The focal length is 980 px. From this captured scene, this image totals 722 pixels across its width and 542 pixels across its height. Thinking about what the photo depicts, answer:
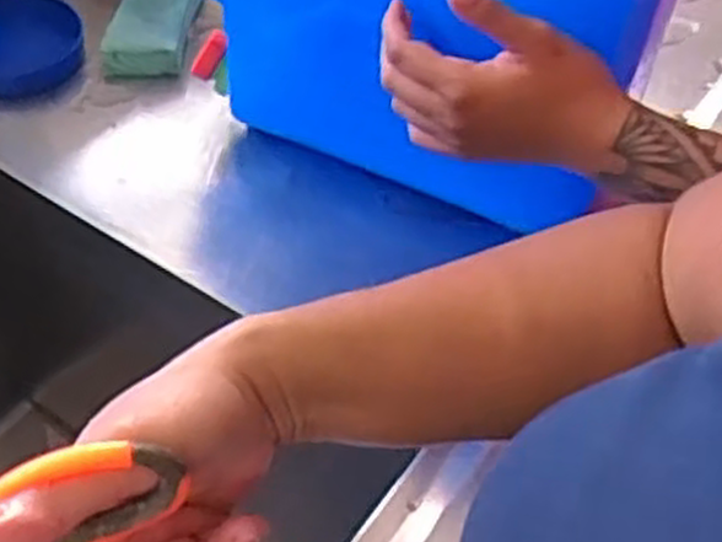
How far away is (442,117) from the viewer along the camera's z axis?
56.1cm

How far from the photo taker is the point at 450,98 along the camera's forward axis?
0.548 metres

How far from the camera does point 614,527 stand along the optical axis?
25.1 centimetres

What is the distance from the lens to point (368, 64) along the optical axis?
0.645 m

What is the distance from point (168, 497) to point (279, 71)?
1.395 ft

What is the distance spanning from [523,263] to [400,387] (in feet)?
0.229

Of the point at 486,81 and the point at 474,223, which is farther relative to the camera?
the point at 474,223

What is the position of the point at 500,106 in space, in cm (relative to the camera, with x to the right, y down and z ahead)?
(7.5, -9.0, 54.4)

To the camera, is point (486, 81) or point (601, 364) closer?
point (601, 364)

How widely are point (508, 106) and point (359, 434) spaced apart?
224 millimetres

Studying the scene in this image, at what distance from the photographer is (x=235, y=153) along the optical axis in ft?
2.500

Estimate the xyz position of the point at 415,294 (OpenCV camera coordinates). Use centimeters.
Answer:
(2.1, 0.9, 39.6)

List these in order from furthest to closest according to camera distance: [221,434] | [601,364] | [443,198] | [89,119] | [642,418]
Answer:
[89,119] > [443,198] > [601,364] > [221,434] > [642,418]

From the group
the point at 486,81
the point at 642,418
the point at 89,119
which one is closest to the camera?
the point at 642,418

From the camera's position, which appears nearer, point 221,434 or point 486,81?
point 221,434

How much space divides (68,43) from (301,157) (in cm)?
24.1

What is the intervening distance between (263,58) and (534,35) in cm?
22.9

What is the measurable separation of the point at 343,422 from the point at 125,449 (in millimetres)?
108

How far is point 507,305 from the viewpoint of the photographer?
0.393 metres

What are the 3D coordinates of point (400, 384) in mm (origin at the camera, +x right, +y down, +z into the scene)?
(15, 44, 394)

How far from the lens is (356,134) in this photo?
2.282ft

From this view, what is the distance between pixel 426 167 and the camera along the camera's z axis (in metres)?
0.684

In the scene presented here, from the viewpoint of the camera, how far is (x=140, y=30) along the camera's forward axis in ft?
2.667
